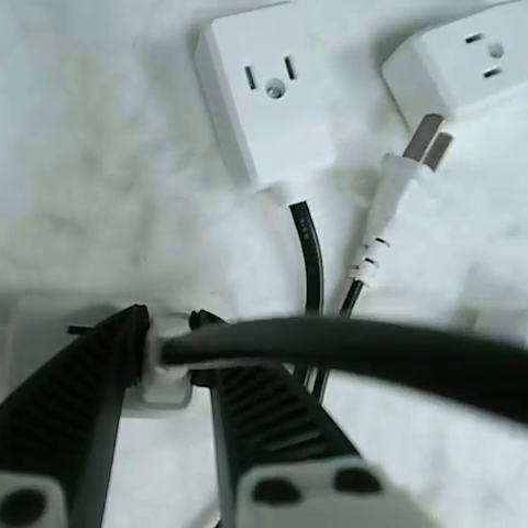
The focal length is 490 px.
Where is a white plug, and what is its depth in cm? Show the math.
Location: (461, 66)
Edge pixels: (451, 22), (482, 109)
Apparent size = sqrt((482 - 451)^2 + (109 - 22)^2) = 92 px
Real size ≈ 2.8 cm
Distance from the camera = focal length * real size / apparent size = 490 * 2.8 / 92 = 14.9 cm
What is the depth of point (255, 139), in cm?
14.4
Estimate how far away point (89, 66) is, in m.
0.149
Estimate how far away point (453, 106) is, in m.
0.151
